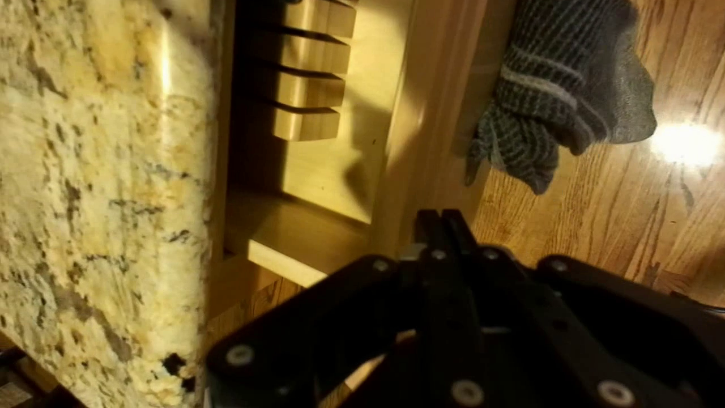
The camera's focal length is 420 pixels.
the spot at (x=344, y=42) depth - 25.5 cm
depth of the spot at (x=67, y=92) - 17.6 cm
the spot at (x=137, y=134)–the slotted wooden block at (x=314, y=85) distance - 11.7 cm
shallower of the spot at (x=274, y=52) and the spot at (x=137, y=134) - The spot at (x=137, y=134)
